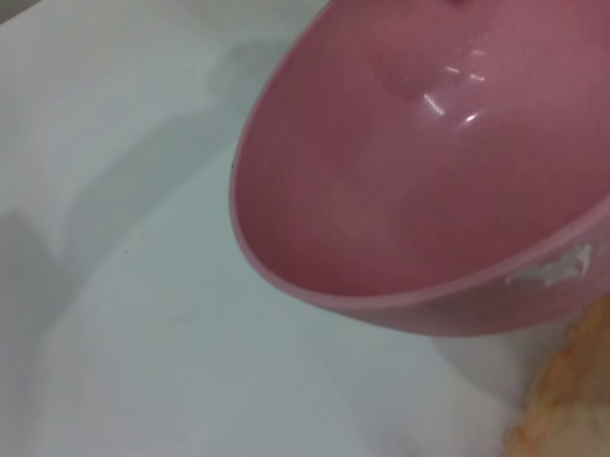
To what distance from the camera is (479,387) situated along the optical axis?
247mm

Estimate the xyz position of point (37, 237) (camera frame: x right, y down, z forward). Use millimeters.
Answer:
(-178, 5, 379)

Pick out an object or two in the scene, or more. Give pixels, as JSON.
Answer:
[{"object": "bread", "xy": [562, 401]}]

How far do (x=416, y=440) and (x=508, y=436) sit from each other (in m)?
0.037

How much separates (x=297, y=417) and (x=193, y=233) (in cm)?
13.1

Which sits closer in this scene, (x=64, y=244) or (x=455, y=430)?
(x=455, y=430)

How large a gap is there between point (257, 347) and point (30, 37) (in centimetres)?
40.8

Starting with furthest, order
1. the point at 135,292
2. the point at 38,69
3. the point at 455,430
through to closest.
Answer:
1. the point at 38,69
2. the point at 135,292
3. the point at 455,430

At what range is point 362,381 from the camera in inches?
10.36

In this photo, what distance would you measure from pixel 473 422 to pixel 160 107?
0.302 metres

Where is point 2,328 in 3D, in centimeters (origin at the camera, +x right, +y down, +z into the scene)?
(-18.2, 5.8, 34.3)

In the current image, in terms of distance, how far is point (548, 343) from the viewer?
0.249 meters

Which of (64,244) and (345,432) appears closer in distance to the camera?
(345,432)

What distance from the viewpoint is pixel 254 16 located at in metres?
0.448

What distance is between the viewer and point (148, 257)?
34.2cm

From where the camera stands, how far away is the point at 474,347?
0.842ft

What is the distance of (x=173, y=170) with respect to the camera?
37.7 centimetres

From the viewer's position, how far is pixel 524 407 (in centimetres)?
23.8
